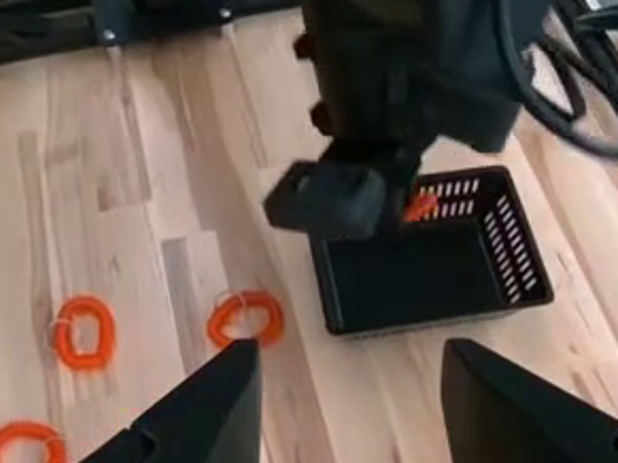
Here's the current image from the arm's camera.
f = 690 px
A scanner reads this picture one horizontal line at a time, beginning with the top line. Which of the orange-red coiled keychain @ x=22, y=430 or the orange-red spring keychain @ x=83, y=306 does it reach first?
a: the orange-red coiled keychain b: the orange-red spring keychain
b
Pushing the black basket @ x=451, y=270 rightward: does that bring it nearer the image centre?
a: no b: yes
a
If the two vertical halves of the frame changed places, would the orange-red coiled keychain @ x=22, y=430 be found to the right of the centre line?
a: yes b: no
a
